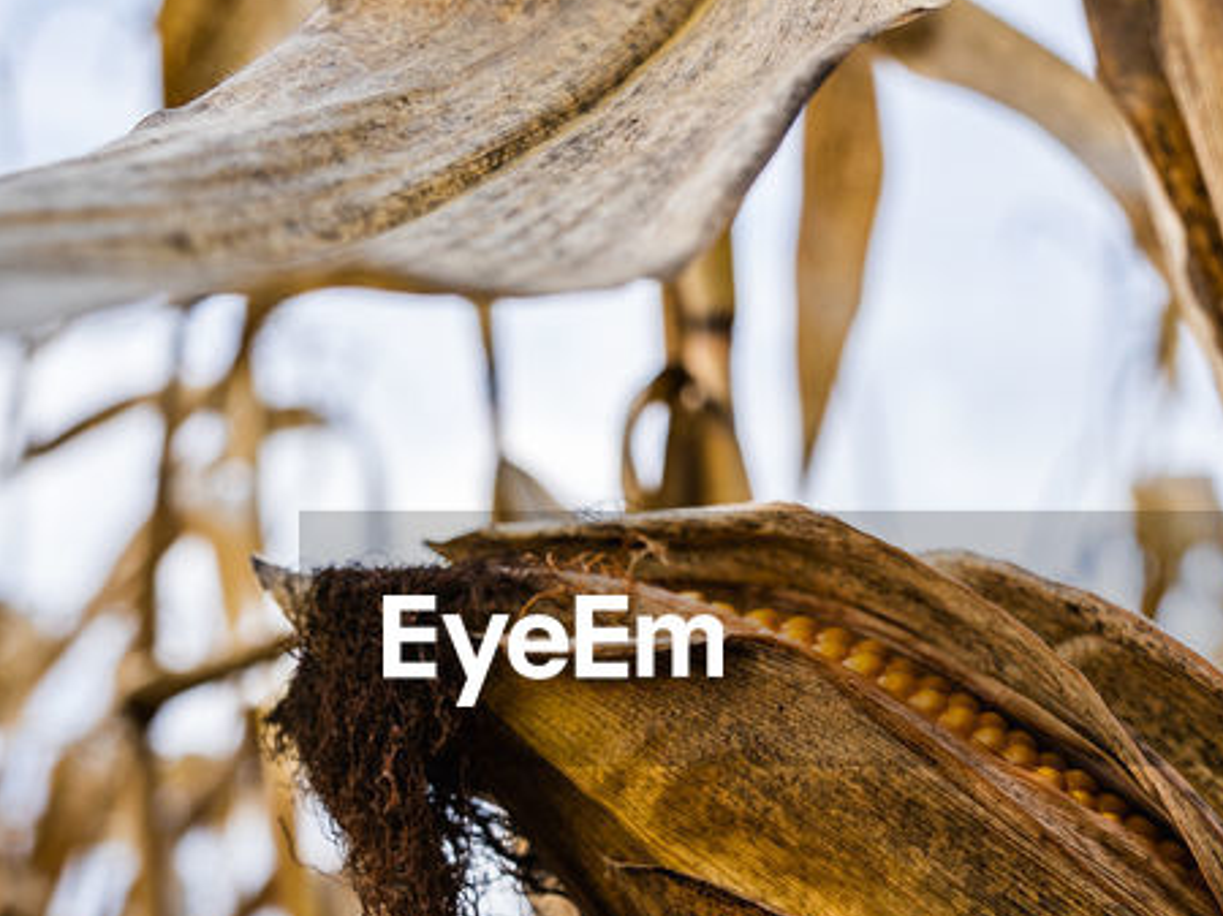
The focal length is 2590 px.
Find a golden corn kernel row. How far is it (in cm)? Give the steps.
Position in the image: (941, 708)
Edge pixels: (680, 593), (1156, 827)
Span in pixels = √((1156 - 680)² + (827 - 593)²) = 530 px
Actual span ≈ 8.0 cm
Distance from the camera = focal length · actual span / span in pixels = 2590 · 8.0 / 530 = 39.1 cm
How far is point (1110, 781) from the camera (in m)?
0.390
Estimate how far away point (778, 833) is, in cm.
37.3
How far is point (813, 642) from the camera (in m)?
0.390
